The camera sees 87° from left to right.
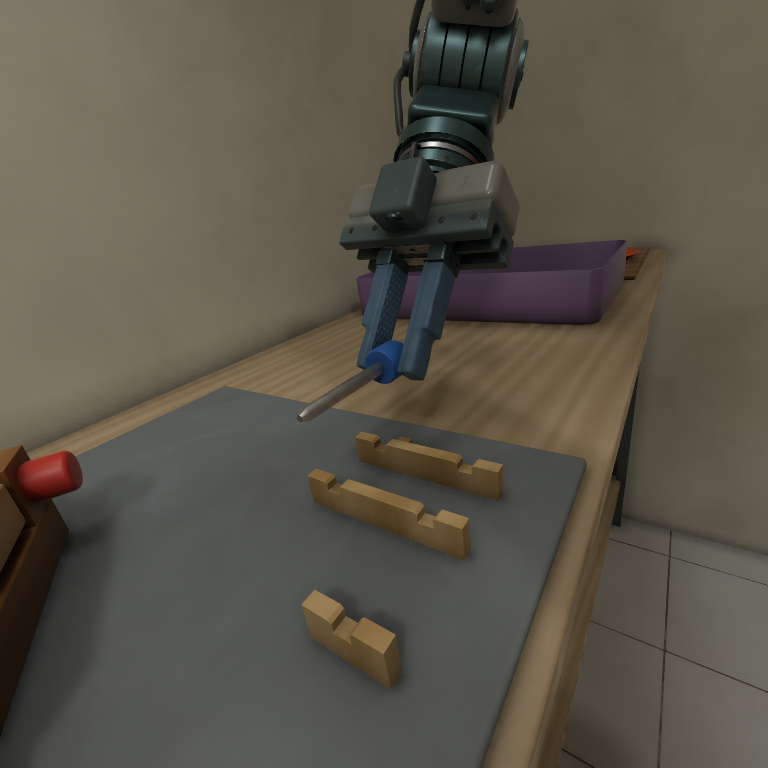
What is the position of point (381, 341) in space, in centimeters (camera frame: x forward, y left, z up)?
(27.2, 0.2, 2.9)

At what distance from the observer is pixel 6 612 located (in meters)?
0.172

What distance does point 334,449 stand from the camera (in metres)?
0.303

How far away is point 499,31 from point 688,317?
98.1 centimetres

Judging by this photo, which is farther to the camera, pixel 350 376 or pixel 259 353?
pixel 259 353

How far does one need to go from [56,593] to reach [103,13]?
529 mm

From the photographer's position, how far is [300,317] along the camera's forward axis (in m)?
0.667

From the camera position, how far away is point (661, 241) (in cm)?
95.0

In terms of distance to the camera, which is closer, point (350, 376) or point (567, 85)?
point (350, 376)

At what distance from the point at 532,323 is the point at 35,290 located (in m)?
0.559

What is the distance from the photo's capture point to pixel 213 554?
8.64 inches

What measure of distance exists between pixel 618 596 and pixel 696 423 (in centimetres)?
49.4

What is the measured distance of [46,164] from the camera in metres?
0.381

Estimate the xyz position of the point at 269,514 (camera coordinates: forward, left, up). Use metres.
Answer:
(0.244, 0.069, -0.079)

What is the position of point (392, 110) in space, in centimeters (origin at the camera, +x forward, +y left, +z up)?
(80.3, -1.7, 54.4)

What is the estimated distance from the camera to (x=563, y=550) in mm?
201

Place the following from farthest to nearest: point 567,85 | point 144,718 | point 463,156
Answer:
1. point 567,85
2. point 463,156
3. point 144,718

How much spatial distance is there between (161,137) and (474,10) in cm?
37.9

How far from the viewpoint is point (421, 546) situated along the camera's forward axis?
0.672 ft

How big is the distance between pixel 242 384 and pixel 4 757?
1.203 feet

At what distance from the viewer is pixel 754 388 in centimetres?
96.1

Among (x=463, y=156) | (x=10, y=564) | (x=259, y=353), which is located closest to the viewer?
(x=10, y=564)

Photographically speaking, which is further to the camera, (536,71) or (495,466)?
(536,71)
